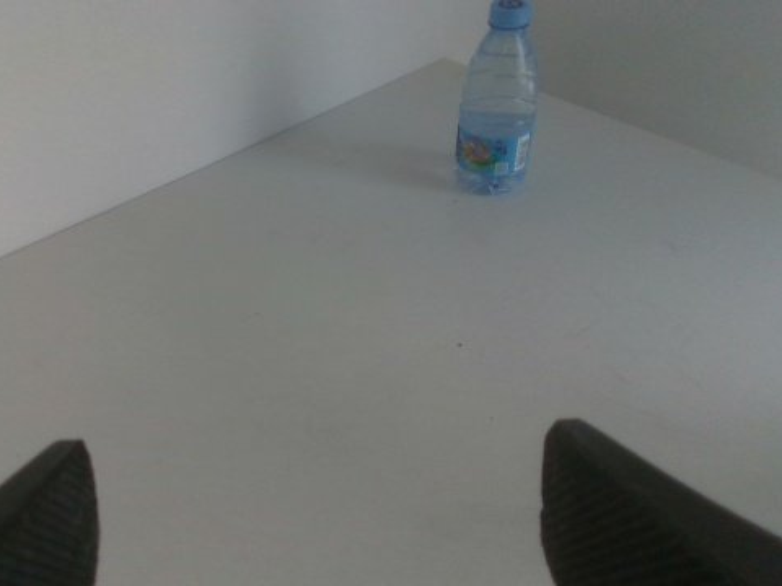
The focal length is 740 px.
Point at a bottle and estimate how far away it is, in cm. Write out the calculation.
Position in the image: (496, 106)
Edges: (463, 93), (534, 100)
Apparent span = sqrt((534 - 463)^2 + (100 - 93)^2) = 71 px
True span: about 5.8 cm
Depth = focal length * true span / apparent span = 740 * 5.8 / 71 = 60.5 cm
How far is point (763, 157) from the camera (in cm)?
73.9
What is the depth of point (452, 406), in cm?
48.1
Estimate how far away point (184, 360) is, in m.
0.52
